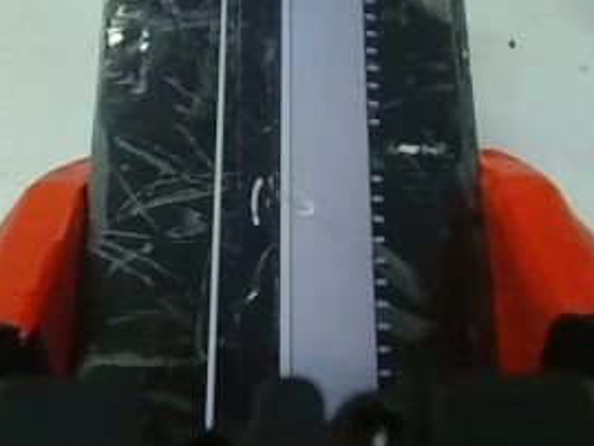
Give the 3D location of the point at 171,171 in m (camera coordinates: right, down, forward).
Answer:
(-0.021, -0.008, 0.108)

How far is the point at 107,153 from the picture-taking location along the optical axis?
0.358 ft

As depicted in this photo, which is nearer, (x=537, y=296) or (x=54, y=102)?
(x=537, y=296)

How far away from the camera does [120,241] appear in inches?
4.10

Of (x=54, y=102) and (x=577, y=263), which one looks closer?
(x=577, y=263)

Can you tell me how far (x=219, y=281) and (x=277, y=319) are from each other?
1.1 centimetres

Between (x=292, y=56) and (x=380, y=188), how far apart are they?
0.094ft

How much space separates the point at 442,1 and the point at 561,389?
3.41 inches

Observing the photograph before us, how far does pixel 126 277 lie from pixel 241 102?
3.5 cm

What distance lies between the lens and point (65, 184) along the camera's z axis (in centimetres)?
10.8

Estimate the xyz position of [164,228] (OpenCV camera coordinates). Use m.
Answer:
(-0.021, 0.001, 0.105)

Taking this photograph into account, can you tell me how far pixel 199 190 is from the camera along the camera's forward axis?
0.352 feet

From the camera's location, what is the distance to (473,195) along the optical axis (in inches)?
4.45

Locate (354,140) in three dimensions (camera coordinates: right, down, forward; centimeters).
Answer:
(1.0, -1.4, 11.3)

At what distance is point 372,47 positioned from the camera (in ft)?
0.394

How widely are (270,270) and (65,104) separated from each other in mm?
82

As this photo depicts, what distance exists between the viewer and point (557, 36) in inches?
7.72

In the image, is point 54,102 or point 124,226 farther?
point 54,102

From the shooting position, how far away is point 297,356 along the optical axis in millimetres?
99

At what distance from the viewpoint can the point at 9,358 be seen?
0.081 meters
